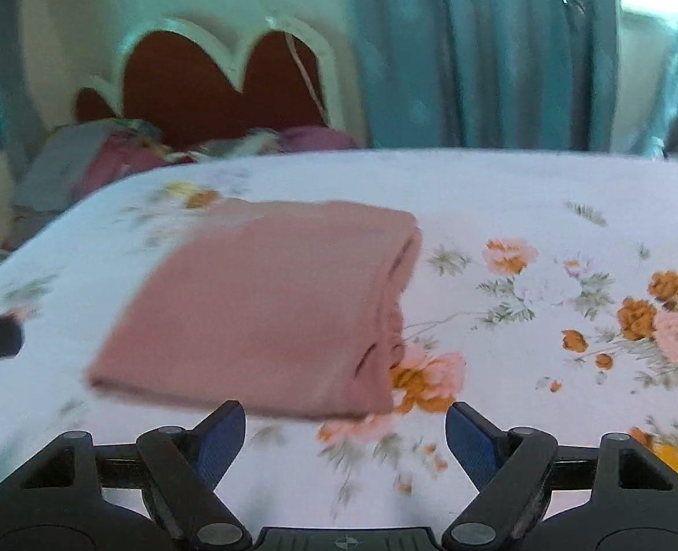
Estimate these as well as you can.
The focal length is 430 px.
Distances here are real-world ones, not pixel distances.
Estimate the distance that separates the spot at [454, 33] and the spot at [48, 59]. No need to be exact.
185 centimeters.
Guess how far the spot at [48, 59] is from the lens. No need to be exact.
156 centimeters.
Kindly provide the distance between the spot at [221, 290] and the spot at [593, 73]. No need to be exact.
127 centimeters.
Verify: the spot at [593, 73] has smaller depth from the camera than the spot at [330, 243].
No.
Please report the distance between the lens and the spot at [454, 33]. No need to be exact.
114 centimeters.
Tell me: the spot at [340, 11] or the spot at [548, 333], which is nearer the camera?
The spot at [548, 333].
